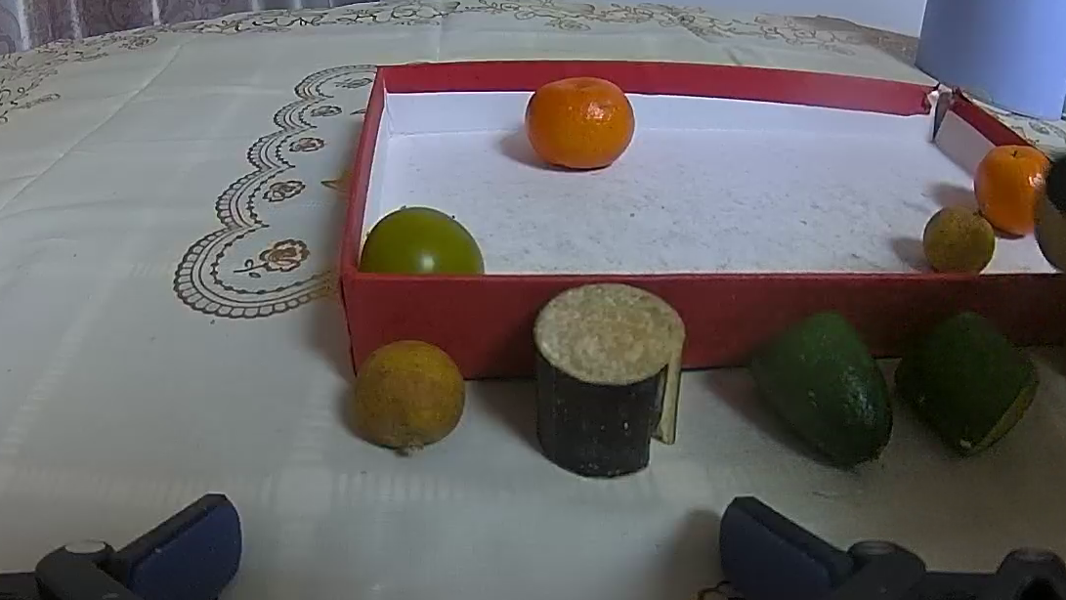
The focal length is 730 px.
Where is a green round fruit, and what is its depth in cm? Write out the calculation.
Pixel: (412, 239)
Opposite edges: (364, 240), (474, 240)
Size in the image = 474 - 364 = 110 px
True size: about 3.0 cm
Distance from the camera = focal length * true size / size in the image = 730 * 3.0 / 110 = 19.9 cm
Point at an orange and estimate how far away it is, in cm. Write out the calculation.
Pixel: (575, 121)
Opposite edges: (525, 123), (633, 123)
Size in the image = 633 - 525 = 108 px
True size: about 4.6 cm
Distance from the camera = focal length * true size / size in the image = 730 * 4.6 / 108 = 31.1 cm
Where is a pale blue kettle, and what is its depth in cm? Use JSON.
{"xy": [1003, 32], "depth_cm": 44.6}
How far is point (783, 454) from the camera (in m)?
0.175
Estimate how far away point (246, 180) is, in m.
0.311
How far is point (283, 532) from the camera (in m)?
0.157
